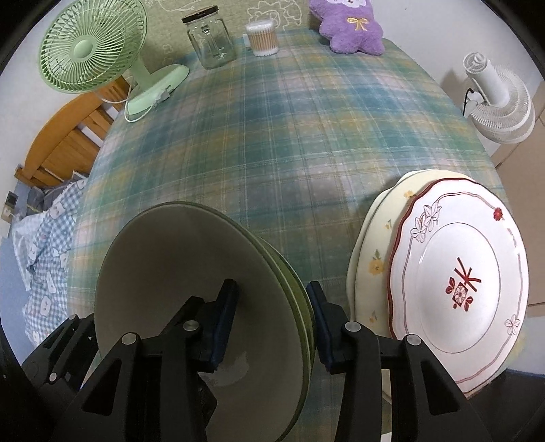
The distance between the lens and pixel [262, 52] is 306 mm.
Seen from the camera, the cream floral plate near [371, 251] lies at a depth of 132 mm.
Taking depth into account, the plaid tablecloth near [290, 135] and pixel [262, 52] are 265 mm apart.
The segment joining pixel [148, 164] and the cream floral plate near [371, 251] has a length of 300 mm.
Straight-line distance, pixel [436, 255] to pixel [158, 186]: 312 mm.
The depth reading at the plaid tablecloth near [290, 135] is 227 mm.
